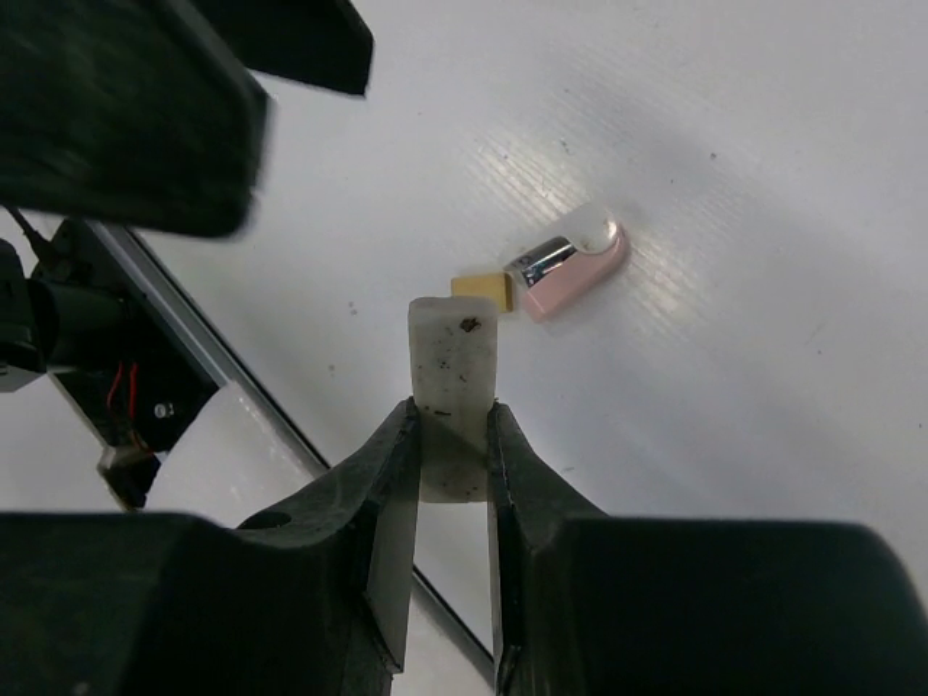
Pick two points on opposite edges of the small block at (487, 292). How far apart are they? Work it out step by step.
Actual size ≈ 3.5 cm
Edges: (451, 292), (511, 292)
Size in pixels = 511 - 451 = 60 px
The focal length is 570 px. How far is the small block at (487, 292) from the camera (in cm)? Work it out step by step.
Distance = focal length * actual size / size in pixels = 570 * 3.5 / 60 = 33.2 cm
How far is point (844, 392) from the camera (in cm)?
26.4
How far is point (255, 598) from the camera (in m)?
0.037
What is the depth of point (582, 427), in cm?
30.7
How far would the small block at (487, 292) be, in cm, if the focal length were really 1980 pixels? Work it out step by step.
Distance = focal length * actual size / size in pixels = 1980 * 3.5 / 60 = 115.5 cm
